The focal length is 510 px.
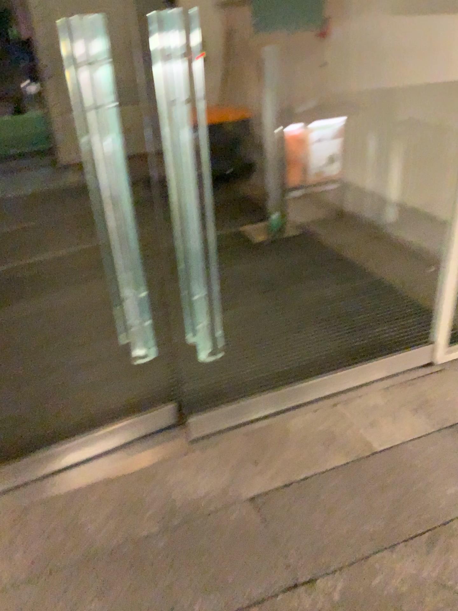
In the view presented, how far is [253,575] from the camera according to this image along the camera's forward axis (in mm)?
1569

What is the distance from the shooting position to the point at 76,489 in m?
1.93

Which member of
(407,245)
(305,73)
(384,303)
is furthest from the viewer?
(305,73)

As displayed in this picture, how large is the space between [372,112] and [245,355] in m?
2.10

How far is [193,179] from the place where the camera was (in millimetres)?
1638

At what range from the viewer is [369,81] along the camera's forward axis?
3576 mm

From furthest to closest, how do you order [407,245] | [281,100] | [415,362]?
[281,100]
[407,245]
[415,362]

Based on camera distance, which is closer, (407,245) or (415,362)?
(415,362)

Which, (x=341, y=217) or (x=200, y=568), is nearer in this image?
(x=200, y=568)

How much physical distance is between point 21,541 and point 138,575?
447 millimetres

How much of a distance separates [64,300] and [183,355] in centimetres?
116

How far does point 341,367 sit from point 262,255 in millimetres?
1509

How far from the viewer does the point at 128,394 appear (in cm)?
245

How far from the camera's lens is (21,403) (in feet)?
7.96

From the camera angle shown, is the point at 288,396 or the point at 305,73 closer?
the point at 288,396

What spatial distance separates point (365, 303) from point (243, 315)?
2.43 feet

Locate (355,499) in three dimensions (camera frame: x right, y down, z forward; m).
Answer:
(0.45, 0.71, 1.81)

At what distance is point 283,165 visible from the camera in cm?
489

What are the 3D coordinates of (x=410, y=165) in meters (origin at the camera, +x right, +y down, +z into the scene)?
(1.21, -0.89, 3.38)

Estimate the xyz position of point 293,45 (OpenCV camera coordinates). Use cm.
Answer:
(56, -215, 434)

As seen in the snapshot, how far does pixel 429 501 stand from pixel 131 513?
104 centimetres

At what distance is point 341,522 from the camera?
1727 millimetres

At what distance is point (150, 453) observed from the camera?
2061 mm
